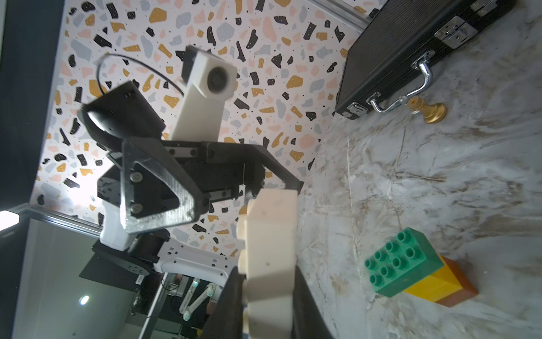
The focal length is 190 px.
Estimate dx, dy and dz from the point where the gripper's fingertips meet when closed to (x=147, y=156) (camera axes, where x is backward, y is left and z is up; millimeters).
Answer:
(-28, 78, 58)

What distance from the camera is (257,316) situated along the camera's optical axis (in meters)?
0.08

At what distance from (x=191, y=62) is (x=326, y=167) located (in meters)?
0.48

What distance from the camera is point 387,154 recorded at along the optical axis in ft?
1.14

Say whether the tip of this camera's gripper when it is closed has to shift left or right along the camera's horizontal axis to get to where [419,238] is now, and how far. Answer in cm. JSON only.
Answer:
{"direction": "right", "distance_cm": 14.0}

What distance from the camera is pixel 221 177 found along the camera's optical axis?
21.2 centimetres

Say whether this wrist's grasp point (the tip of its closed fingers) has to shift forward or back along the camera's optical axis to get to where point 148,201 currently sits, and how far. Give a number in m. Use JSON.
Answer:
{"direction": "forward", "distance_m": 0.043}

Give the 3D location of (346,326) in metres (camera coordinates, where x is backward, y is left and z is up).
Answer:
(-0.303, -0.127, -0.236)

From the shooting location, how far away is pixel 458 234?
0.21m

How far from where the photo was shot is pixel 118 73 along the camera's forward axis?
2.156 feet

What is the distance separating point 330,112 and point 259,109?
269mm

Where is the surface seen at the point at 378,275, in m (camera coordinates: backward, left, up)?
(-0.193, -0.113, -0.101)

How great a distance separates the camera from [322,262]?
42.2cm

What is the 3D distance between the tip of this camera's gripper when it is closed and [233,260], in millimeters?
423

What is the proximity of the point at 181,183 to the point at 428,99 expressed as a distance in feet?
1.25

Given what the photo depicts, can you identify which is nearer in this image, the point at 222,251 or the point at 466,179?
the point at 466,179

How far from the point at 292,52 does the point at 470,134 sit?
58.0 centimetres

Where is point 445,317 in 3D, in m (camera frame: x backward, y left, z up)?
(-0.193, -0.182, -0.142)

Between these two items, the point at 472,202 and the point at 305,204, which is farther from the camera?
the point at 305,204

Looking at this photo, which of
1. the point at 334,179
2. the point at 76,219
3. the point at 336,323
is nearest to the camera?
the point at 336,323

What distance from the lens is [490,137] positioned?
0.21 metres

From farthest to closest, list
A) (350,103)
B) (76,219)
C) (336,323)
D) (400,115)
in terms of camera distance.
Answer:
(76,219) > (350,103) > (400,115) > (336,323)

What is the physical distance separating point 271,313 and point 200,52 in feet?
0.57

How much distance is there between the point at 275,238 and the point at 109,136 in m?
0.24

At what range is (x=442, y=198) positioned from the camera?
0.770 feet

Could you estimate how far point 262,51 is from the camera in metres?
0.66

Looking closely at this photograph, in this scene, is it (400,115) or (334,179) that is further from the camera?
(334,179)
